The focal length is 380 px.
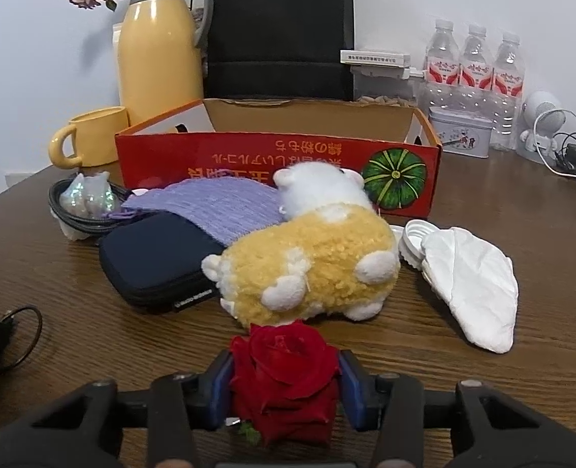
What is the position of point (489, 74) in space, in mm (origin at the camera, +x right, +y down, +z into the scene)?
(348, -285, 550)

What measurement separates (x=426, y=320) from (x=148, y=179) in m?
0.31

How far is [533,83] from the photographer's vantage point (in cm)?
56.3

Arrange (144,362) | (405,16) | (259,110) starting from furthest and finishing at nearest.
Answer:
(405,16) → (259,110) → (144,362)

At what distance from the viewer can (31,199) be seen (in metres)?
0.42

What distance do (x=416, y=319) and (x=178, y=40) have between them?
51.6 centimetres

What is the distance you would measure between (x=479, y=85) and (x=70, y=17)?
0.98 meters

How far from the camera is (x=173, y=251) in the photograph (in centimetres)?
22.3

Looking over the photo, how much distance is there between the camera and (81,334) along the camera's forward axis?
202 mm

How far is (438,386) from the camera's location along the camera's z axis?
0.17 meters

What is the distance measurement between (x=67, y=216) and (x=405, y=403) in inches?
11.23

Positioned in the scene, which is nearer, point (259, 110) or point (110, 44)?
point (259, 110)

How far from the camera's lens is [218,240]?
23.3cm

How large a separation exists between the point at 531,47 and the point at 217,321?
0.71m

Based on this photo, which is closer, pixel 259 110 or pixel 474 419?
pixel 474 419

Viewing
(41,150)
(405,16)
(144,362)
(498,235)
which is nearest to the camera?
(144,362)

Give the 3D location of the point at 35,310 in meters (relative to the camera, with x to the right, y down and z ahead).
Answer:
(-0.176, 0.049, 0.216)

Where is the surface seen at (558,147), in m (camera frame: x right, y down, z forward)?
(0.503, -0.176, 0.562)

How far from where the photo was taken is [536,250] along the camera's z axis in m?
0.29

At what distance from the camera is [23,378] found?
0.546 feet

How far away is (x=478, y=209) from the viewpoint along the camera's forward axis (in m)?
0.36

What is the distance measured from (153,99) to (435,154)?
427 millimetres

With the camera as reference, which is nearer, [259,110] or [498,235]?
[498,235]
